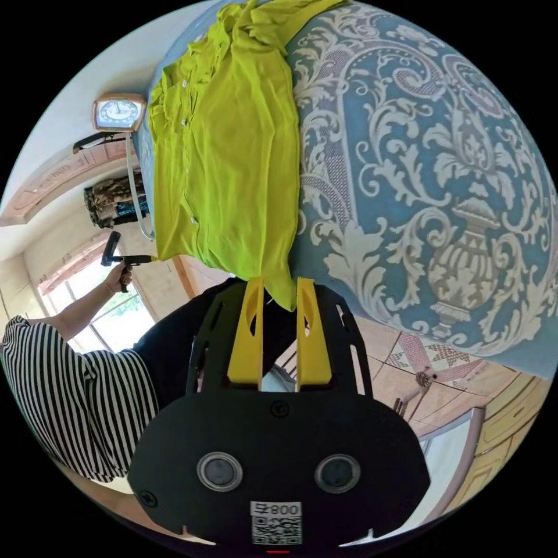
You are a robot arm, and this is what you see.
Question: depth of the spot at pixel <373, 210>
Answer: It's about 0.152 m away.

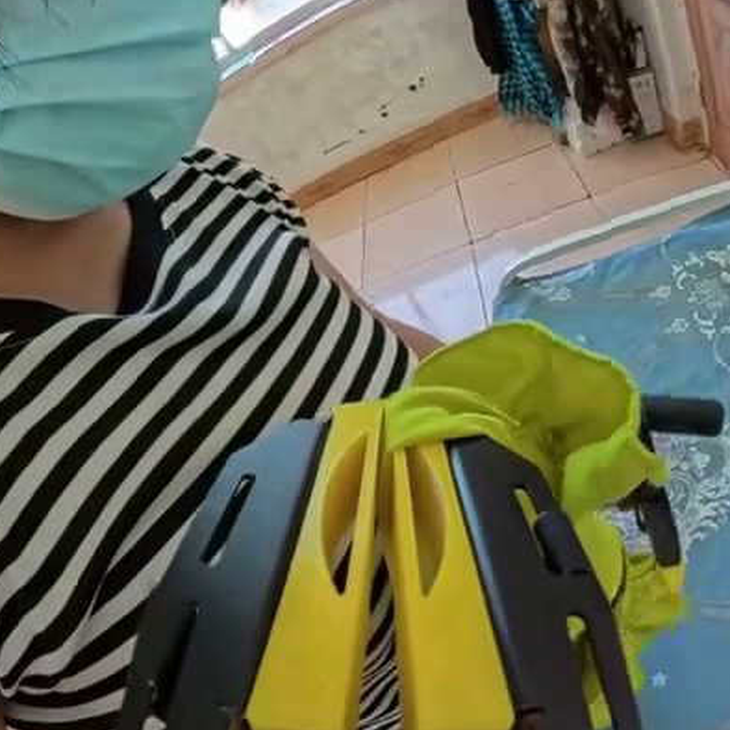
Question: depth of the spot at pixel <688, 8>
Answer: It's about 2.034 m away.

